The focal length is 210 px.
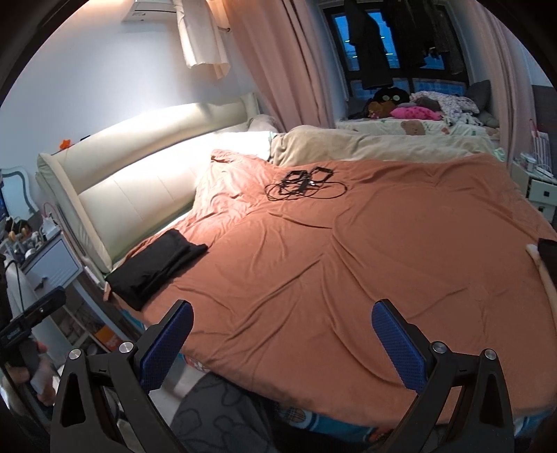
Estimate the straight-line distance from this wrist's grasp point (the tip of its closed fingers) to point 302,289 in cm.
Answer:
33.4

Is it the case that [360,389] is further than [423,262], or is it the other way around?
[423,262]

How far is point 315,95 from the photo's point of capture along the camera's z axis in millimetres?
1435

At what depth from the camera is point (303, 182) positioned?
96.6cm

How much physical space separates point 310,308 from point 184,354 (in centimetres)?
29.4

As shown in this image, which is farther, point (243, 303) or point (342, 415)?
point (243, 303)

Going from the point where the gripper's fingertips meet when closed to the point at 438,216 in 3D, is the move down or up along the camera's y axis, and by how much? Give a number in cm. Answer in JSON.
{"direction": "up", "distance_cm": 11.2}

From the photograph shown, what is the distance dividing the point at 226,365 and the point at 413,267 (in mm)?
432

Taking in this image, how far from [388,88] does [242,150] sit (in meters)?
1.718

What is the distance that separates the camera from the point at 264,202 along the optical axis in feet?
3.123

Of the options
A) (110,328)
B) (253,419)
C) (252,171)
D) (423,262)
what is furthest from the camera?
(252,171)

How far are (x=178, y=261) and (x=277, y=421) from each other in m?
0.527

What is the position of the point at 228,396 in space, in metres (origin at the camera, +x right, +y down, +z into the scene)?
(-0.096, 0.286, 0.311)

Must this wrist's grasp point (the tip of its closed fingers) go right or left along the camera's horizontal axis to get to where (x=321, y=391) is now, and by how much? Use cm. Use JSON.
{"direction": "right", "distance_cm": 6.0}

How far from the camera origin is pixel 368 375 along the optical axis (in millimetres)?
258

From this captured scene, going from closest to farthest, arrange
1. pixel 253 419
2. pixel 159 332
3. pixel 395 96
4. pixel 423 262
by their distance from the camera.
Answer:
pixel 159 332 → pixel 253 419 → pixel 423 262 → pixel 395 96

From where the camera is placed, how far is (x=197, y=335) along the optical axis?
39.6 centimetres

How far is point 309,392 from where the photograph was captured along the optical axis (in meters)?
0.266

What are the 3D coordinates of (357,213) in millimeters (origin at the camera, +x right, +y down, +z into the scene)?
(251, -87, 669)

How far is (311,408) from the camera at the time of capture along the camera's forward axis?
0.254 m

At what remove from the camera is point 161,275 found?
56.2 centimetres

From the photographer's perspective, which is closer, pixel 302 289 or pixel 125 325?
pixel 302 289

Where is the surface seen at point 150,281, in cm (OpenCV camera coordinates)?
(-37.7, 11.8, 53.4)

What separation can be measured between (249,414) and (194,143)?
4.834 ft

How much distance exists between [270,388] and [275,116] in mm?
1945

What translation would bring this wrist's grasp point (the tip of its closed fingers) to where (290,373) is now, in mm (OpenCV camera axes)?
(14, 177, 169)

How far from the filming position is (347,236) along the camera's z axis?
1.895 ft
